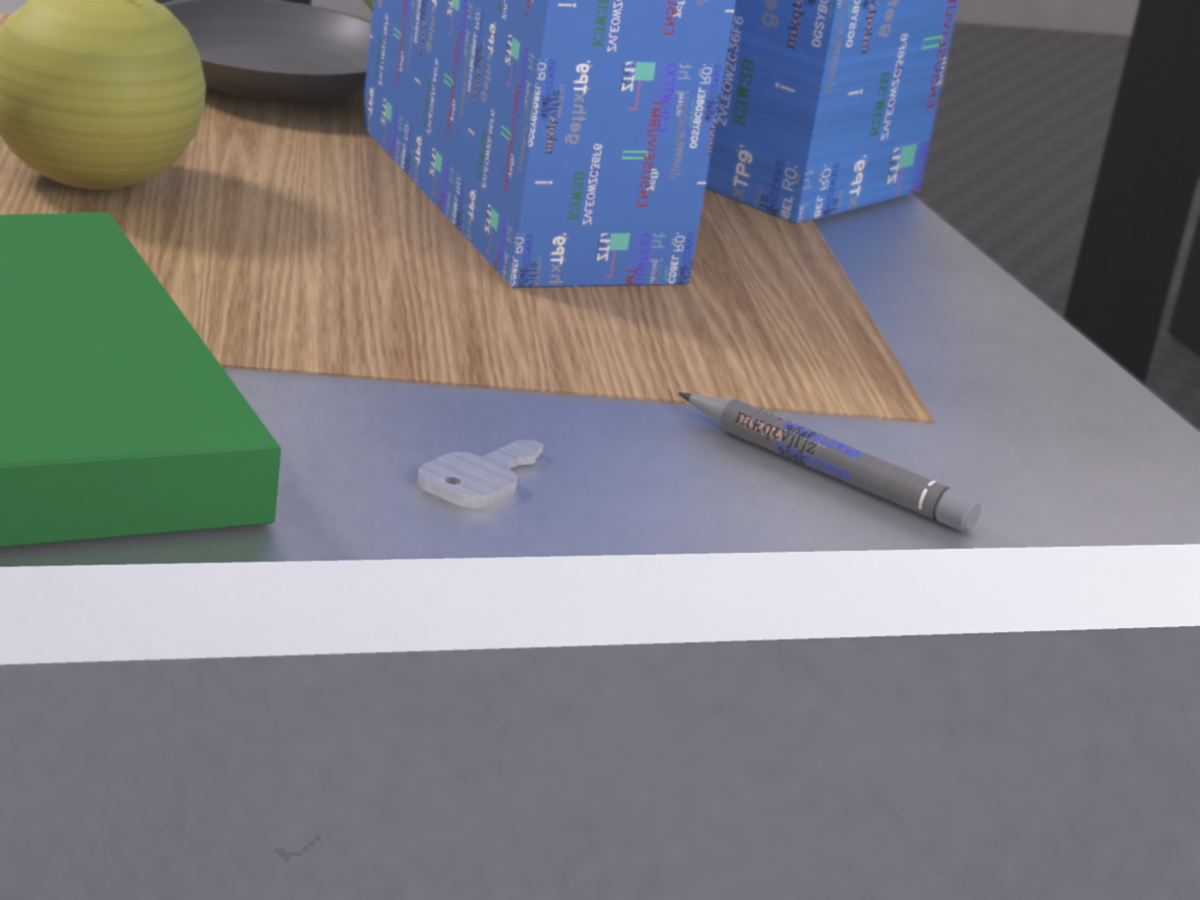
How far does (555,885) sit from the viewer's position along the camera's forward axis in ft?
0.827

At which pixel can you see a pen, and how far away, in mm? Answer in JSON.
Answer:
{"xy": [841, 461], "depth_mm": 570}

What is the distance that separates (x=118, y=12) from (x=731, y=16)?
184 millimetres

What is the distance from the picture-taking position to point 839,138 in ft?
2.490

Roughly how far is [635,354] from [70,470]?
0.200 meters

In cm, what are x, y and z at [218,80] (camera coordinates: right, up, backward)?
(-13.5, 13.1, -78.4)

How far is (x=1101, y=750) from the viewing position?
26.7 centimetres

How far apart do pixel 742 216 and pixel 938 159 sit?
2.832 meters

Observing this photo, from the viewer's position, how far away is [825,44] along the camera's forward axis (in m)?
0.734

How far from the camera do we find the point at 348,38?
2.802 ft

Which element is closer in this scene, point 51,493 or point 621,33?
point 51,493

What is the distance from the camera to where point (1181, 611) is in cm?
26.6

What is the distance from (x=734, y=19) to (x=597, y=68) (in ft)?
0.411

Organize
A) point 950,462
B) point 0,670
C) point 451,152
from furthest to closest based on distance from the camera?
point 451,152, point 950,462, point 0,670

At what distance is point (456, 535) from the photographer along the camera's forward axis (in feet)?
1.698

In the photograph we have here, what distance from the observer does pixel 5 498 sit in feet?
1.561

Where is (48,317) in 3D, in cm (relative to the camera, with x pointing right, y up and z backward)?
(-13.6, 3.3, -54.7)

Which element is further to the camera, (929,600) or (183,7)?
(183,7)
